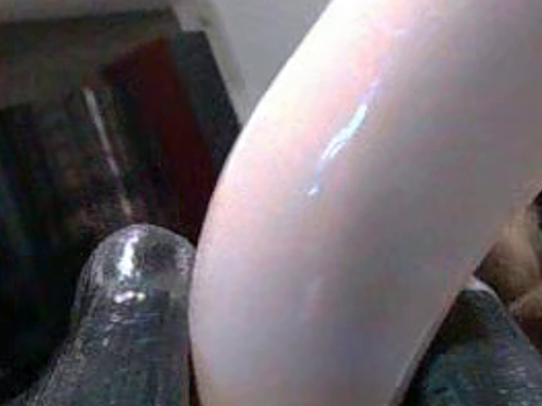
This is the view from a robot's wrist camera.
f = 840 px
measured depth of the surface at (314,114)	6.4 centimeters
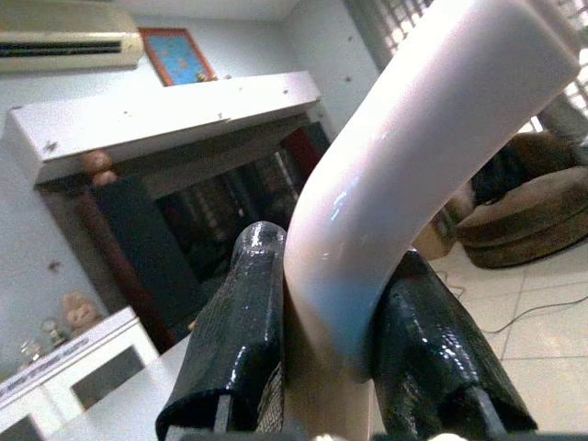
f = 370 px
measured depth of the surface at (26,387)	105.5 centimeters
